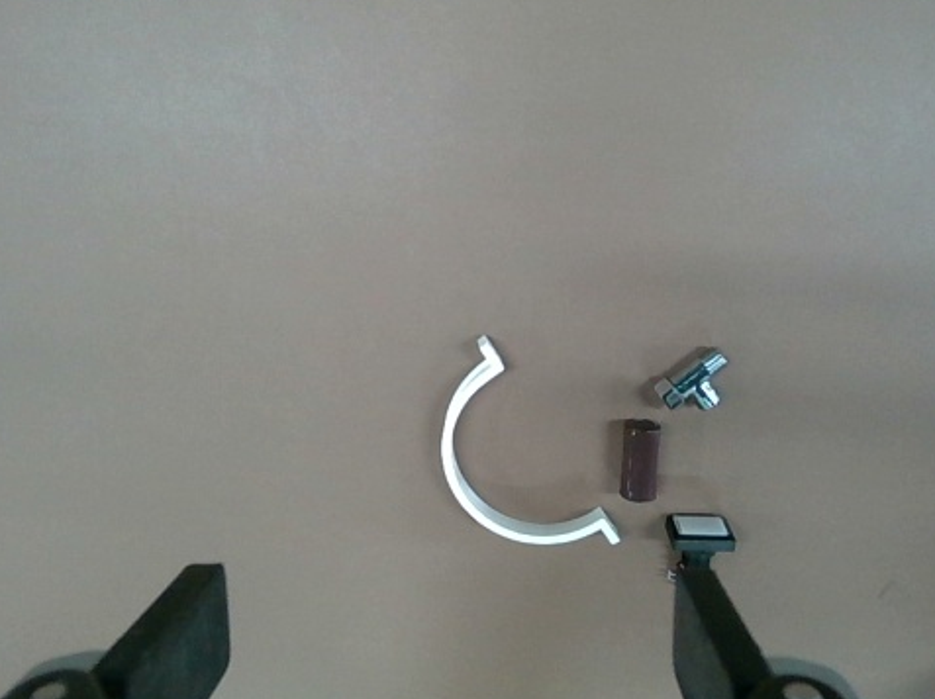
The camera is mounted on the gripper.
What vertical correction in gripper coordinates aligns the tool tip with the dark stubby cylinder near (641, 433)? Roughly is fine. down: 62 millimeters
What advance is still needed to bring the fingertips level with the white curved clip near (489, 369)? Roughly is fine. 430 millimeters
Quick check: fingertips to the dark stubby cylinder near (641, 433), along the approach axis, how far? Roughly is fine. 428 millimeters
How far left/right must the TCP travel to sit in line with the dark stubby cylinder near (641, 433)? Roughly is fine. right: 122 millimeters
